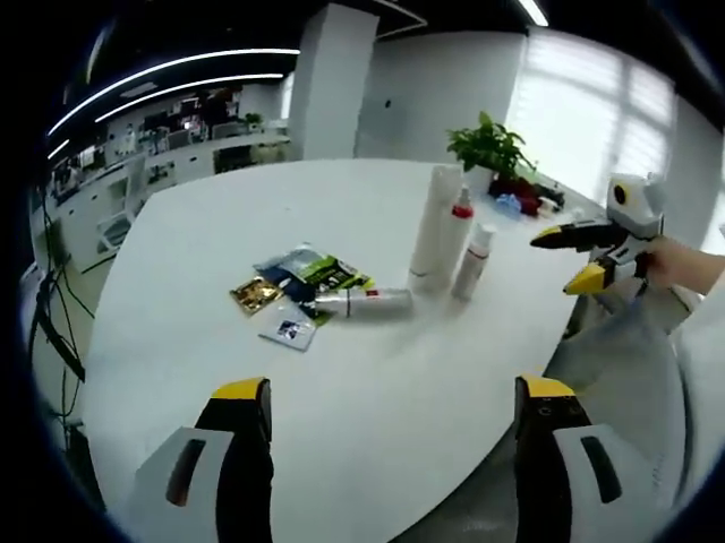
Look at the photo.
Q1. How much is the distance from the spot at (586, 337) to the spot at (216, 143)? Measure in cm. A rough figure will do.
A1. around 310 cm

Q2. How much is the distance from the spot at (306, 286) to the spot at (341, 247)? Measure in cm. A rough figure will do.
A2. around 13 cm

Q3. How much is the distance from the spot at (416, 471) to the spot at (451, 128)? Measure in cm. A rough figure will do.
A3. around 285 cm

